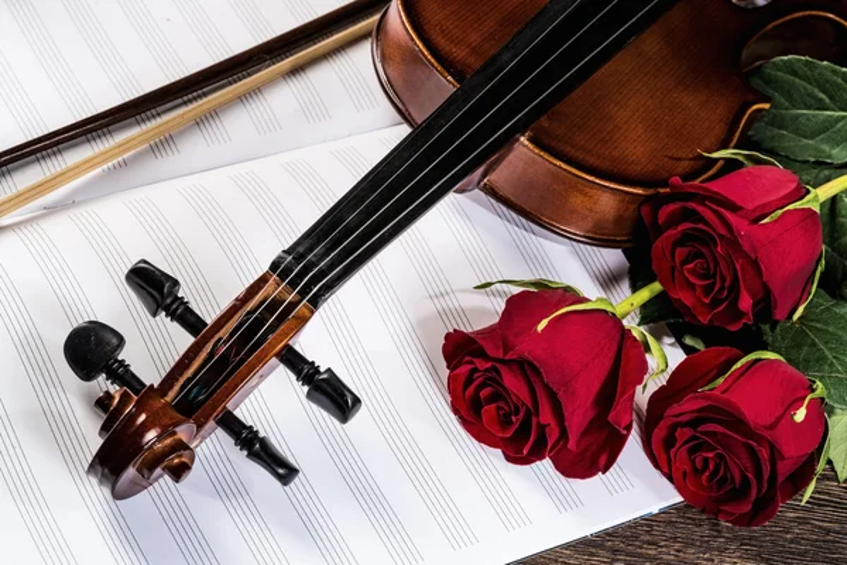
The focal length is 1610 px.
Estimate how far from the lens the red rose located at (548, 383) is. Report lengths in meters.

About 0.485 m

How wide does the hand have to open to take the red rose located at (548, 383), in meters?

About 0.054 m

